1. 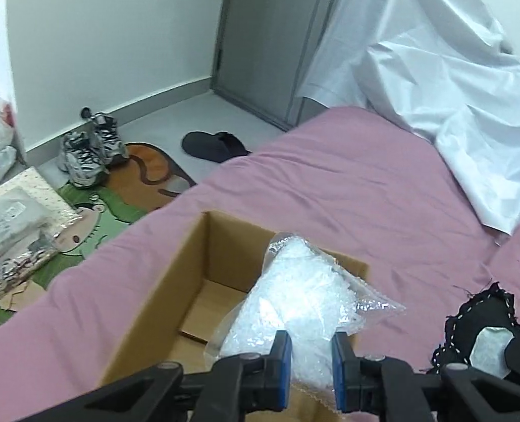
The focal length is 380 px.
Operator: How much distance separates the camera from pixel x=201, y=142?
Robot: 1.299 meters
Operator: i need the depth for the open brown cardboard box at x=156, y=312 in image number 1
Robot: 0.272 meters
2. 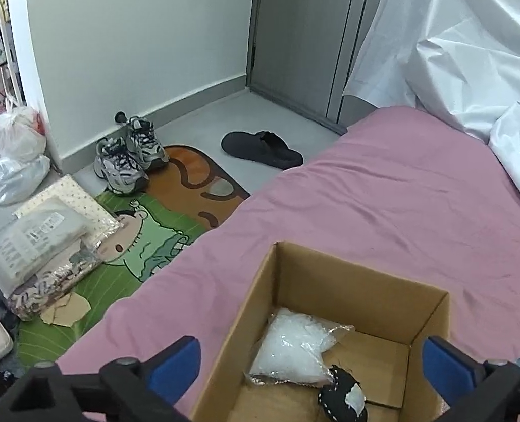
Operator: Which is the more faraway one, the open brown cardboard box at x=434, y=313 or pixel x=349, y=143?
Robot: pixel x=349, y=143
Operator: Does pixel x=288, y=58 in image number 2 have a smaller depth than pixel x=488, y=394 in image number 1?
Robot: no
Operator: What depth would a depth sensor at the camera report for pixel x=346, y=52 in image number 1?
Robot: 0.799 meters
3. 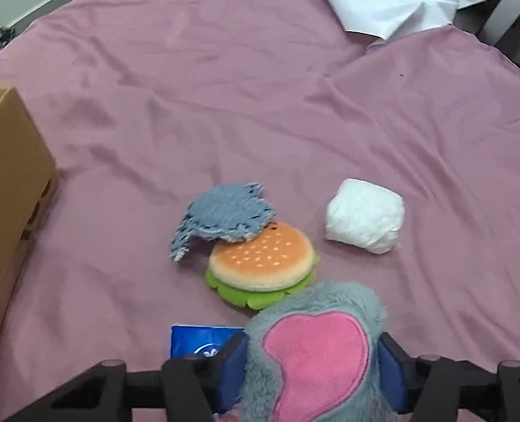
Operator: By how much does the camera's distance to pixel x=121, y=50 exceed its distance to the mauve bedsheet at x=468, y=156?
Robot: 0.046 meters
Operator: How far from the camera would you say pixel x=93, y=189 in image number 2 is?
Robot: 1.147 meters
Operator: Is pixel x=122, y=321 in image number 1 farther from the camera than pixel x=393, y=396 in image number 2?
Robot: yes
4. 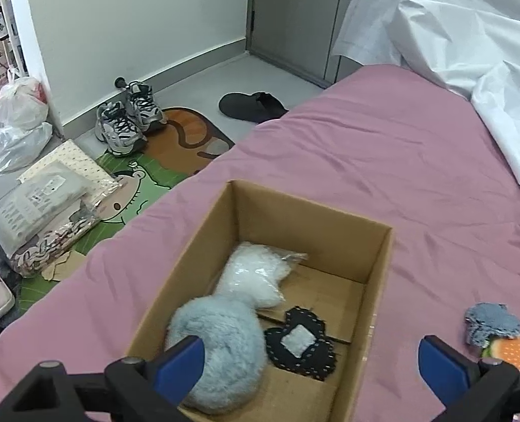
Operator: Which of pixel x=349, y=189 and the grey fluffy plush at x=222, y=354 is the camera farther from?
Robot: pixel x=349, y=189
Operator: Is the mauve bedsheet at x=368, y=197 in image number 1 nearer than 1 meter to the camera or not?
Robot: yes
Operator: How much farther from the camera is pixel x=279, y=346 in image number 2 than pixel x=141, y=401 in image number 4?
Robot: 0.223 meters
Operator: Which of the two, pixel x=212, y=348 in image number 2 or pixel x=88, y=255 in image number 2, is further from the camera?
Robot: pixel x=88, y=255 in image number 2
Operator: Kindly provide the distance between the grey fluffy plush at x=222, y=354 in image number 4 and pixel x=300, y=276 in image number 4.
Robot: 0.136 meters
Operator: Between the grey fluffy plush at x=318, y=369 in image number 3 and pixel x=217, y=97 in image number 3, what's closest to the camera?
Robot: the grey fluffy plush at x=318, y=369 in image number 3
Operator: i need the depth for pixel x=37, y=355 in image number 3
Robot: 0.190 meters
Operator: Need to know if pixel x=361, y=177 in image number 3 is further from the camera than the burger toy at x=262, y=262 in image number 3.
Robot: yes
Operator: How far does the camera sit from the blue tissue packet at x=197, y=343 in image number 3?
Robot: 0.179 meters
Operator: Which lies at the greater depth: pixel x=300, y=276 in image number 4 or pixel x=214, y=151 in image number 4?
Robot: pixel x=214, y=151 in image number 4
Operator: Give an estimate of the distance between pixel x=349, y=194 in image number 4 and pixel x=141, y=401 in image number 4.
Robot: 0.396 meters
